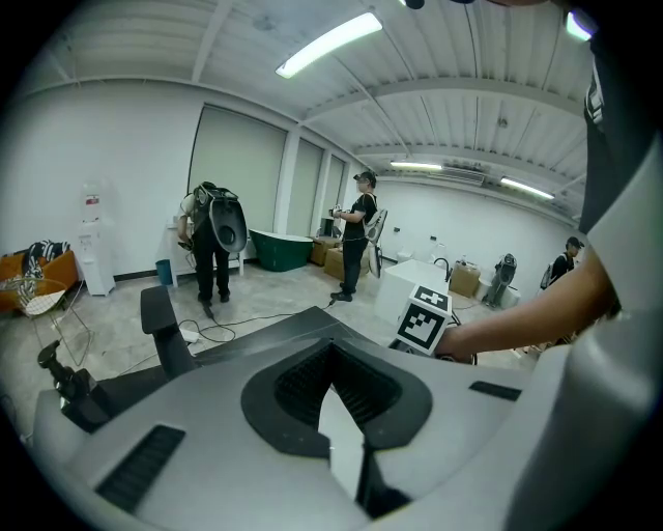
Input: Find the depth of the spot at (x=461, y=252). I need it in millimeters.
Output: That's 3377 millimeters.
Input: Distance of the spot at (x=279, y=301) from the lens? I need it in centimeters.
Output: The depth is 179.0 centimeters.
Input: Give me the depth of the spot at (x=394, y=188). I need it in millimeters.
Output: Somewhere near 4256 millimeters.
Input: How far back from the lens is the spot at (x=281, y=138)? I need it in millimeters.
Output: Roughly 2417 millimeters.
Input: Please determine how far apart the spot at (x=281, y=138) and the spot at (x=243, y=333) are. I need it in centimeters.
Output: 320.7 centimeters or so.
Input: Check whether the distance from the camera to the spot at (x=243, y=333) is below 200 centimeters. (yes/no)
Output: Yes.
